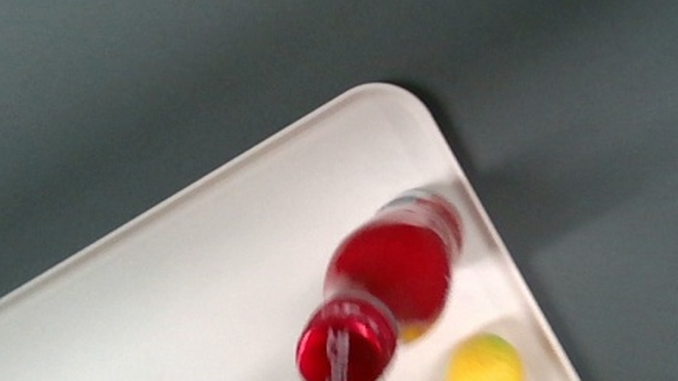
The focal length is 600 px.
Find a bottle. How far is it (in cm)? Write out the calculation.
Position in the image: (386, 283)
Endpoints: (335, 251), (420, 333)
Size in the image = √((420 − 335)² + (333 − 251)²) = 118 px
Actual size ≈ 4.5 cm
Distance from the camera = focal length × actual size / size in the image = 600 × 4.5 / 118 = 22.9 cm
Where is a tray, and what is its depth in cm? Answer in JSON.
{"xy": [58, 377], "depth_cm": 37.9}
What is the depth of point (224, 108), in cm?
35.2
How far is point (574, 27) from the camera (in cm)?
33.3
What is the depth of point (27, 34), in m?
0.356
